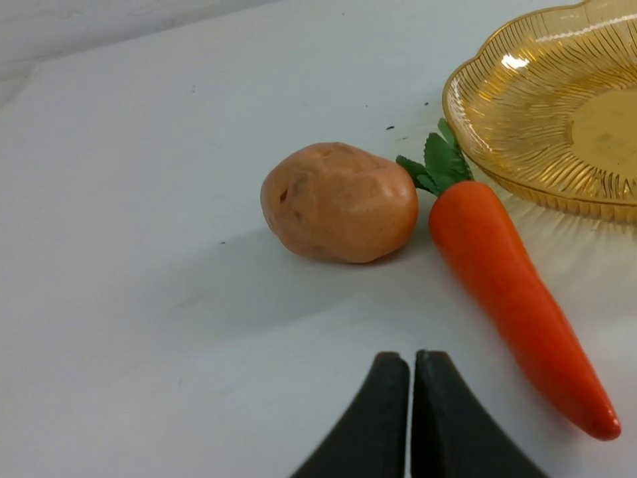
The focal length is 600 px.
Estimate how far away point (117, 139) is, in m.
0.505
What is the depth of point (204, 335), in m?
0.316
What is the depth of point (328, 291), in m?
0.326
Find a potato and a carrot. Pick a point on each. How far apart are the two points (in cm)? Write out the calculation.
Potato: at (339, 202), depth ~ 29.8 cm
Carrot: at (515, 291), depth ~ 26.2 cm
Offset in the image plane ~ 9.1 cm
Depth offset = 29.8 - 26.2 = 3.6 cm
Distance = sqrt(offset in the image plane**2 + depth offset**2) = sqrt(9.1**2 + 3.6**2) = 9.8 cm
